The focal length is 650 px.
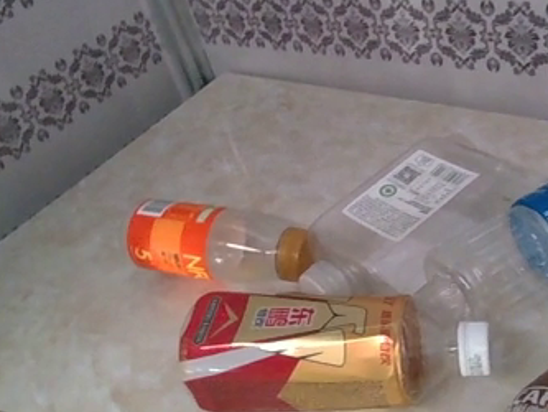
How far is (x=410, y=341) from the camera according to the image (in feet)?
1.179

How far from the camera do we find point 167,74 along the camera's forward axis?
0.860 m

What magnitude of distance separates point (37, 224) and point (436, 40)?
1.448 ft

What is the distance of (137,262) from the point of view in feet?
1.733

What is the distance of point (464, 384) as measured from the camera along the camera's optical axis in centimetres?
38.4

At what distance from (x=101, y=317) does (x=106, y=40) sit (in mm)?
383

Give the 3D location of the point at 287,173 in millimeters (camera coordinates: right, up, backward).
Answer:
(14, 31, -619)

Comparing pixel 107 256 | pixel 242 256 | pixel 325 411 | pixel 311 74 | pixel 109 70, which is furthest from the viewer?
pixel 109 70

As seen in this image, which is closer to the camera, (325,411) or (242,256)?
(325,411)

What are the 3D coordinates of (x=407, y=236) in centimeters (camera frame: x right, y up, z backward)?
(8.8, -2.0, -42.2)

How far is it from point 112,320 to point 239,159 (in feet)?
0.706

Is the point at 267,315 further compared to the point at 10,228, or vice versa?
the point at 10,228

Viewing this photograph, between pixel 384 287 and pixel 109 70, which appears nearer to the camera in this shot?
pixel 384 287

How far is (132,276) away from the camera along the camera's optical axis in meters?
0.571

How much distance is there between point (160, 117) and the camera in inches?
34.21

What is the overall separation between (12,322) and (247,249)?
228 mm

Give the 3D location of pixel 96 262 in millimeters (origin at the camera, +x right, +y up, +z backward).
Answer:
(-158, -51, -600)

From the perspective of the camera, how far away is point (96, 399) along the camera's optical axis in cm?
47.0

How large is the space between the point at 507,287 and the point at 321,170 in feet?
0.767

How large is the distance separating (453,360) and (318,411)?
0.294 feet

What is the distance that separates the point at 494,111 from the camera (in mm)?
610

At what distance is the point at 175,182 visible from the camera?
0.670 metres

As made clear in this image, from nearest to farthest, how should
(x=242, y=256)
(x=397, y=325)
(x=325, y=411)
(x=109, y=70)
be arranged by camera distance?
(x=397, y=325)
(x=325, y=411)
(x=242, y=256)
(x=109, y=70)
